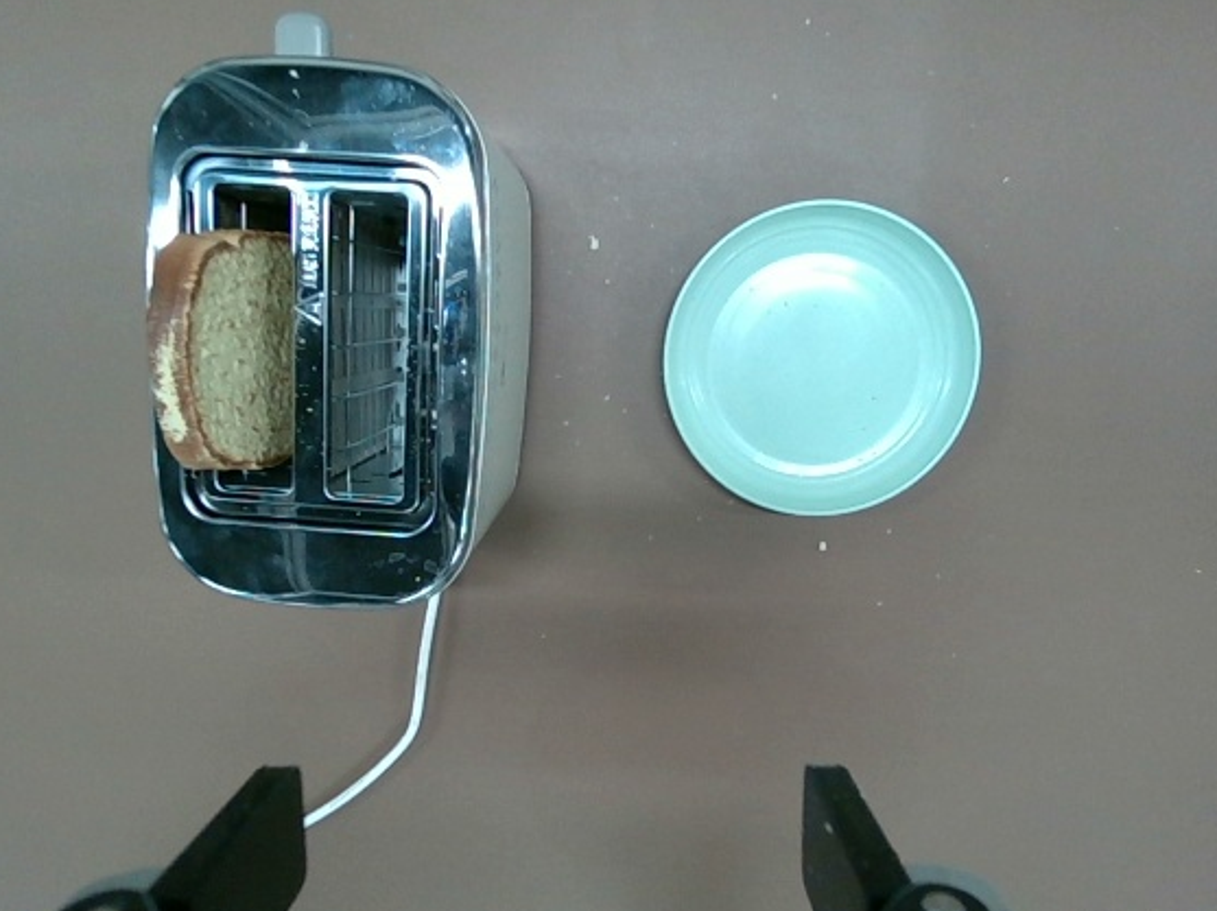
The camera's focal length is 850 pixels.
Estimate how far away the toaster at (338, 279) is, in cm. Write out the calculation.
Real size ~ 24.2 cm
Edges: (338, 60), (338, 604)
Size in pixels = 604 - 60 = 544 px
Depth = focal length * real size / size in pixels = 850 * 24.2 / 544 = 37.8 cm
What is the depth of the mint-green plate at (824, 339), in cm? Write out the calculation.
Real size ~ 19.8 cm
Edges: (665, 358), (979, 358)
Size in pixels = 979 - 665 = 314 px
Depth = focal length * real size / size in pixels = 850 * 19.8 / 314 = 53.6 cm
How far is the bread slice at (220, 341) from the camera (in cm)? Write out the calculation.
Real size ~ 10.0 cm
Edges: (220, 230), (220, 468)
Size in pixels = 468 - 230 = 238 px
Depth = focal length * real size / size in pixels = 850 * 10.0 / 238 = 35.7 cm
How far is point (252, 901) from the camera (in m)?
0.129
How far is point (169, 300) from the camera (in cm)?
33.0
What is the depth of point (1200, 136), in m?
0.523
